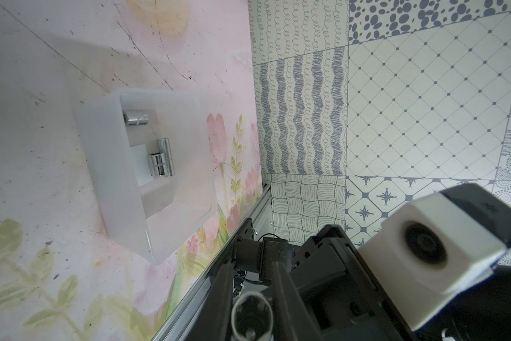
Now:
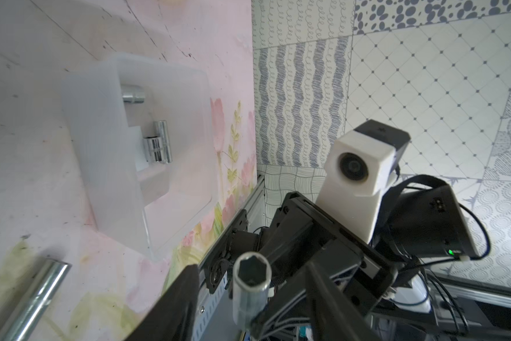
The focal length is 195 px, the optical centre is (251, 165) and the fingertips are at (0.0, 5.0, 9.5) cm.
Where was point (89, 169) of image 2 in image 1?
[101, 185]
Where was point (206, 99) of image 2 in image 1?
[204, 118]
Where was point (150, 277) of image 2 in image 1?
[156, 282]
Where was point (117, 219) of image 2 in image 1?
[123, 227]
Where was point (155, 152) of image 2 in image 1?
[158, 167]
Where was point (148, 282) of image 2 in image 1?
[154, 287]
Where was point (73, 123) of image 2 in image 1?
[87, 146]
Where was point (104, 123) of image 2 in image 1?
[111, 146]
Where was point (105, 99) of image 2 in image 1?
[111, 127]
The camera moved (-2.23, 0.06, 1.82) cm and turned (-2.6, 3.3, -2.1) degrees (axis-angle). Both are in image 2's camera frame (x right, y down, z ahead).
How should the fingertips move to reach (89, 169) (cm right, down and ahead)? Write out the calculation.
Same point in image 1: (101, 185)
Lens distortion: small
Without the rotation = (101, 185) rotated by (2.6, -3.3, 2.1) degrees = (82, 171)
Shift in x = 82 − 89 = -7 px, too small to triangulate
Depth by eye ≈ 15.7 cm
Right of the camera = (x − centre x) × depth ÷ focal length = (89 − 251) × 15.7 ÷ 195 = -13.0 cm
Down from the camera = (y − centre y) × depth ÷ focal length = (169 − 165) × 15.7 ÷ 195 = 0.3 cm
Offset = (right, down, depth) − fingertips = (-13.0, 0.3, 15.7) − (0.0, 5.0, 9.5) = (-13.0, -4.7, 6.2) cm
Between the fingers? no
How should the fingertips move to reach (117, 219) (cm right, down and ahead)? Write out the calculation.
Same point in image 1: (123, 227)
Lens distortion: small
Without the rotation = (123, 227) rotated by (2.6, -3.3, 2.1) degrees = (106, 215)
Shift in x = 106 − 117 = -11 px
Pixels from centre = 106 − 251 = -145 px
Depth = (focal length × move right − pixels from centre × move ahead) ÷ shift = (195 × (-2.23) − (-145) × 1.82) ÷ (-11) = (-434.85 − (-263.9)) ÷ (-11) = -170.95 ÷ (-11) = 15.5 cm
Right of the camera ≈ -10.7 cm
Down from the camera ≈ 4.0 cm
Offset = (right, down, depth) − fingertips = (-10.7, 4.0, 15.5) − (0.0, 5.0, 9.5) = (-10.7, -1.0, 6.0) cm
Between the fingers? no
